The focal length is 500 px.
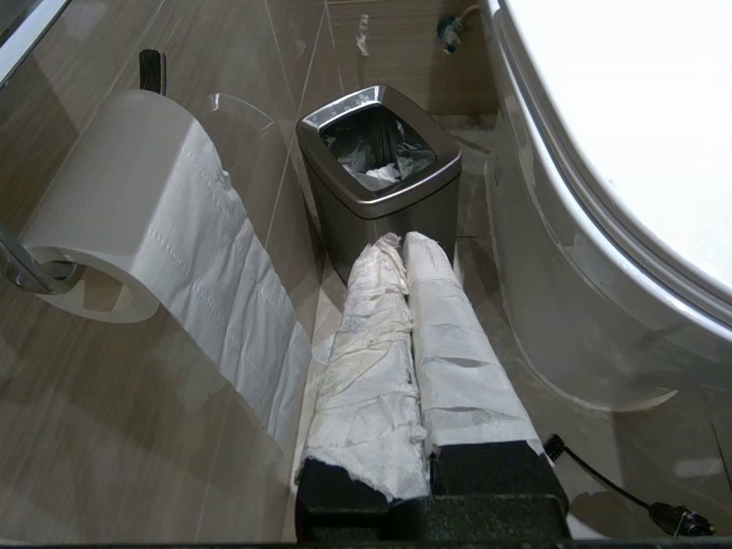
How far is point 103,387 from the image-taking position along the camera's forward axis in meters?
0.326

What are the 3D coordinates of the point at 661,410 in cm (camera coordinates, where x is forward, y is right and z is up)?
(74.9, 44.8, -20.7)

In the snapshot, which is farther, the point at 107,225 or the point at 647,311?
the point at 647,311

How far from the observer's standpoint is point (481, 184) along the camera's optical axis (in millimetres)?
1062

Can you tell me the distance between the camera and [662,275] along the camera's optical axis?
1.228ft

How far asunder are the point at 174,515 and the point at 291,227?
460 mm

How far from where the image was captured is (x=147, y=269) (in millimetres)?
220

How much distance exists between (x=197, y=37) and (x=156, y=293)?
1.020 feet

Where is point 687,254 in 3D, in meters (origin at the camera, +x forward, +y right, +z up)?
(0.360, 0.233, 0.014)

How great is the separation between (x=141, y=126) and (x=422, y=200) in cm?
48.2

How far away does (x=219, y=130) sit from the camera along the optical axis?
49.3cm

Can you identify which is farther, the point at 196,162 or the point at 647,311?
the point at 647,311

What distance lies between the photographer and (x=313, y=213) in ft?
2.951

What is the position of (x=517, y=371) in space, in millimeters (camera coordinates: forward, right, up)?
(809, 247, -160)

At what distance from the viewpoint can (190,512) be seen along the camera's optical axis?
0.443 meters

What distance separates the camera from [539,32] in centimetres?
51.6

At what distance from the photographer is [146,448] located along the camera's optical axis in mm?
378

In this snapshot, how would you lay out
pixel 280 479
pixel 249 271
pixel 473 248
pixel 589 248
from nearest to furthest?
pixel 249 271 → pixel 589 248 → pixel 280 479 → pixel 473 248

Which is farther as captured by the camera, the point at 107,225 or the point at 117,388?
the point at 117,388

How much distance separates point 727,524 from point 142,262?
80.4 cm

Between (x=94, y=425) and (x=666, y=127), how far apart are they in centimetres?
49.7

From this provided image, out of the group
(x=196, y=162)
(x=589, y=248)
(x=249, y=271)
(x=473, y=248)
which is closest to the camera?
(x=196, y=162)

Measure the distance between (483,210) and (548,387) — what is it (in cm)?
39.3
